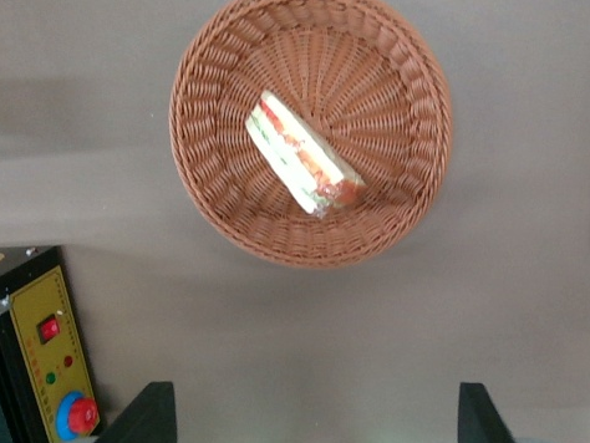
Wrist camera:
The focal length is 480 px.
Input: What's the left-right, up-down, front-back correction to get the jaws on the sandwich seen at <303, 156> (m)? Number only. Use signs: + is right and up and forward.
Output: [-0.037, +0.077, +0.313]
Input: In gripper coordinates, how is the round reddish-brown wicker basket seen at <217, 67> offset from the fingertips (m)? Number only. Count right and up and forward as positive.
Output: [-0.132, +0.169, +0.375]
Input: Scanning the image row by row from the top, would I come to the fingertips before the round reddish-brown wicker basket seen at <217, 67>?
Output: no
